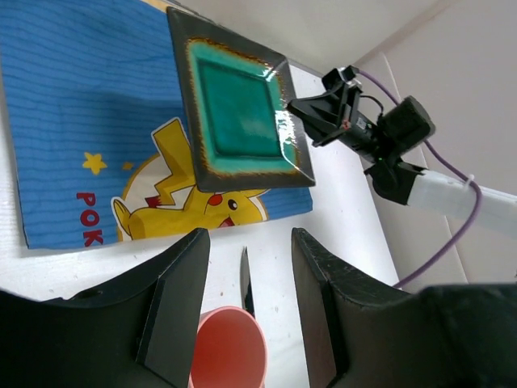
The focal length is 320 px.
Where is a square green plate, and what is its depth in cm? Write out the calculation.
Pixel: (248, 145)
Edges: (229, 30), (256, 187)
Size in pixels = √((256 − 229)² + (187 − 30)²) = 159 px
Real size ≈ 20.2 cm
Distance = focal length × real size / size in pixels = 320 × 20.2 / 159 = 40.7 cm
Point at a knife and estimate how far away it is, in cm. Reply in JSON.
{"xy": [246, 297], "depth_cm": 46.5}
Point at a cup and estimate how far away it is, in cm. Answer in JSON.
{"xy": [230, 353], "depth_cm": 32.2}
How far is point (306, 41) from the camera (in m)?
0.80
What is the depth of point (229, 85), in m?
0.38
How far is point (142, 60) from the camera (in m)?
0.46
